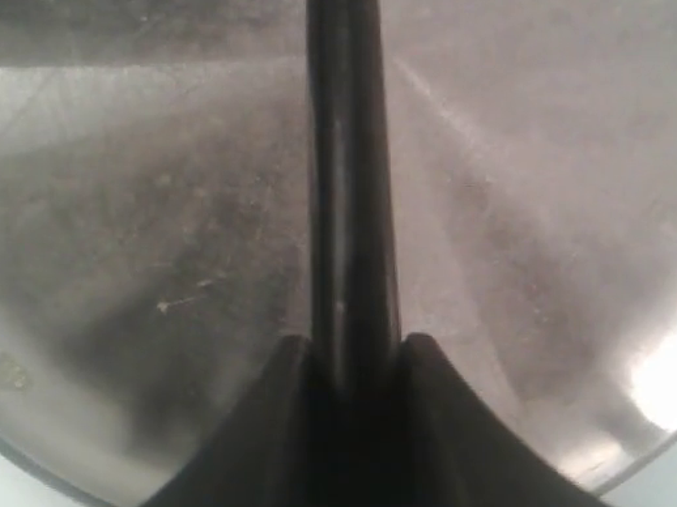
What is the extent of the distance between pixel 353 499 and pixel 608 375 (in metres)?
0.111

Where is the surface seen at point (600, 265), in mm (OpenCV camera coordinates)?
(74, 3, 181)

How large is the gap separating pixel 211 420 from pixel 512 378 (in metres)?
0.081

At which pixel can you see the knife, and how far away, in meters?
(349, 158), 0.111 meters

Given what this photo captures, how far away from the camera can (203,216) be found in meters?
0.157

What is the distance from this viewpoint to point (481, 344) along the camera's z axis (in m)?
0.175

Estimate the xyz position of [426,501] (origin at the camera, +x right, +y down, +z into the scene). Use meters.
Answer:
(0.013, 0.036, 0.094)

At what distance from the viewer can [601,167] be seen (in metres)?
0.180

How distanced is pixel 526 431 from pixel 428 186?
0.240 ft

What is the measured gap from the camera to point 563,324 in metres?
0.180

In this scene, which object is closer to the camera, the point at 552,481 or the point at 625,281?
the point at 552,481

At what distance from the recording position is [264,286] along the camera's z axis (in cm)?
16.1

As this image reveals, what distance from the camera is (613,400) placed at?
0.604 ft

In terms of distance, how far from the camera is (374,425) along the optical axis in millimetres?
102

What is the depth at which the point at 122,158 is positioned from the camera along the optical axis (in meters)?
0.153

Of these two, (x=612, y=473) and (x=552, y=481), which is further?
(x=612, y=473)

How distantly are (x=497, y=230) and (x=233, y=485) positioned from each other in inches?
4.51
